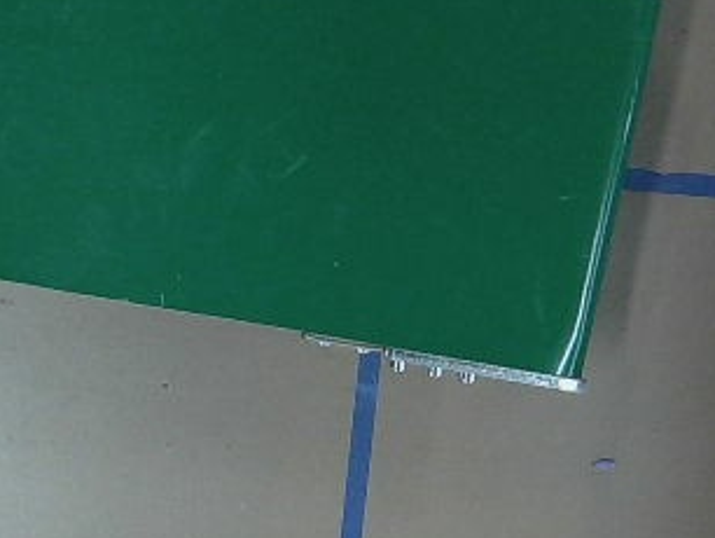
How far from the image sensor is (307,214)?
42.0 centimetres

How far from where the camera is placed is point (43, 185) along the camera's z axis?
0.409 metres

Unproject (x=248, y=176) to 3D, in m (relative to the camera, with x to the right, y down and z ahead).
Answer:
(-0.042, -0.035, 0.417)

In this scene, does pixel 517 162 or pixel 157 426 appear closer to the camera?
pixel 517 162

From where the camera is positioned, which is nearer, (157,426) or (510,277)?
(510,277)

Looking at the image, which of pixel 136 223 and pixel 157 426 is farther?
pixel 157 426

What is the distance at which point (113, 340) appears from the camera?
1.589 feet

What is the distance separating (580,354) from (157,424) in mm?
192

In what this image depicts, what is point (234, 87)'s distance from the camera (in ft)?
1.364

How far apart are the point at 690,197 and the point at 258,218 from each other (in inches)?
8.17

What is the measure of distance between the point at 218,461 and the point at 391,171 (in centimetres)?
16.3

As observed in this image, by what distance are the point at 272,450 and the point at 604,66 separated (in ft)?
0.714

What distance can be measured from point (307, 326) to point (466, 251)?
0.068 metres

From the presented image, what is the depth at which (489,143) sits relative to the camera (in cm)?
42.6

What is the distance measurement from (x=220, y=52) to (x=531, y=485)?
9.61 inches

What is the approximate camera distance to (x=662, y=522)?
1.685 feet

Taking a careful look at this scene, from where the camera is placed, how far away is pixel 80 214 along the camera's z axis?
41.1 centimetres

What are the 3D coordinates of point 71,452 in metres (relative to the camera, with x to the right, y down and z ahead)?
(-0.132, 0.084, 0.485)

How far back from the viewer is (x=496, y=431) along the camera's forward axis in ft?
1.652

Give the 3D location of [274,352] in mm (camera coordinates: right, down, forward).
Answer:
(-38, 38, 492)

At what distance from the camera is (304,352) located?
19.41 inches
